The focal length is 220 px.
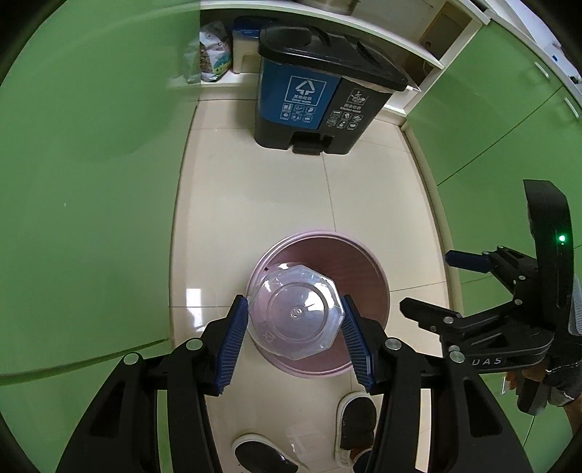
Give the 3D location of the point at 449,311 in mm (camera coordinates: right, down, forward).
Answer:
(109, 45, 124)

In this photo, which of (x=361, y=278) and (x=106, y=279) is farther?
(x=361, y=278)

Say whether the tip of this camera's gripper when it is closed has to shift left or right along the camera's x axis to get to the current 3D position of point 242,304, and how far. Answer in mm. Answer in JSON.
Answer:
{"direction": "left", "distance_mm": 25}

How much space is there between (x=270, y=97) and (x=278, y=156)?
22.5cm

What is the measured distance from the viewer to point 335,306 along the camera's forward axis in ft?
0.387

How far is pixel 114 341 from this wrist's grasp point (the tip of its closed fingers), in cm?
24.5

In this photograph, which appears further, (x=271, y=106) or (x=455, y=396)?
(x=271, y=106)

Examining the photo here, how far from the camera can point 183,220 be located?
1.883ft

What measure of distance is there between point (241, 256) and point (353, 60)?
587 mm

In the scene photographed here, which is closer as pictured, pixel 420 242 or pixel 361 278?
pixel 361 278

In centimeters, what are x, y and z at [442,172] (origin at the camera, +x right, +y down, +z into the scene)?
(58.8, -29.3, 70.0)

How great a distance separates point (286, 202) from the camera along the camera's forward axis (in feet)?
2.159

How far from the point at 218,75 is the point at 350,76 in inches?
20.50

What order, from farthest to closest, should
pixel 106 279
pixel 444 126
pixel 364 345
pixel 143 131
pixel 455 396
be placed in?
pixel 444 126 > pixel 143 131 > pixel 106 279 > pixel 364 345 > pixel 455 396

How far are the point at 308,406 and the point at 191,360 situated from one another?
0.599 meters

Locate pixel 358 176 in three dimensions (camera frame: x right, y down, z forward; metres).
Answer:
(0.235, -0.253, 0.752)

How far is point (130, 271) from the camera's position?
26.9 cm

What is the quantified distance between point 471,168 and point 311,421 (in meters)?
0.953

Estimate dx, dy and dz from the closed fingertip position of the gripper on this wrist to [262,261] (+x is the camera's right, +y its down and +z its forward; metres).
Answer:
(-0.040, -0.015, 0.158)

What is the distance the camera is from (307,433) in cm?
47.4

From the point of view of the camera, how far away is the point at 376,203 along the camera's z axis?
2.409ft

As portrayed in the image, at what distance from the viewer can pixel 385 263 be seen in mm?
674

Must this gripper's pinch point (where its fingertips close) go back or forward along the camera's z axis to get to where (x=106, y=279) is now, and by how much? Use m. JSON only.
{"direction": "forward", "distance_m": 0.069}

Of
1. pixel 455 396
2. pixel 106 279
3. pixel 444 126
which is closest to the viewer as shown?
pixel 455 396

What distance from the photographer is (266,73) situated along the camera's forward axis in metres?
0.430

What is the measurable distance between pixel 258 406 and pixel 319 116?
82.1 cm

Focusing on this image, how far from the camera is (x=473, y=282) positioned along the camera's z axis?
0.587 meters
